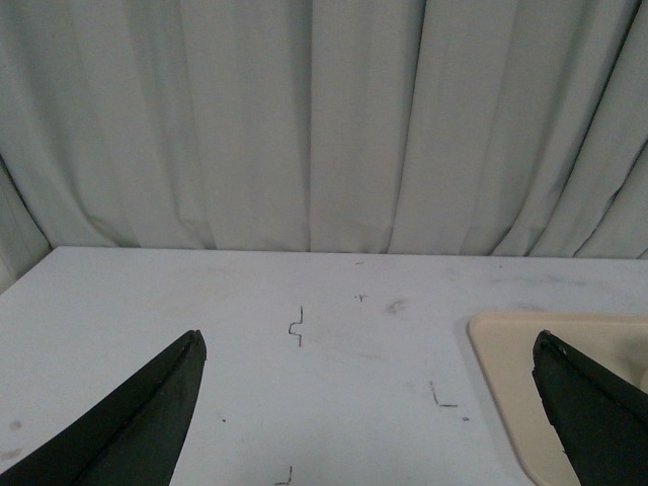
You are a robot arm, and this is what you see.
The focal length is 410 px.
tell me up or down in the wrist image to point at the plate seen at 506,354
down
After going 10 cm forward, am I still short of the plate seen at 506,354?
Yep.
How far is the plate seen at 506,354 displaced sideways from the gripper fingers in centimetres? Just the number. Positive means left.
-19
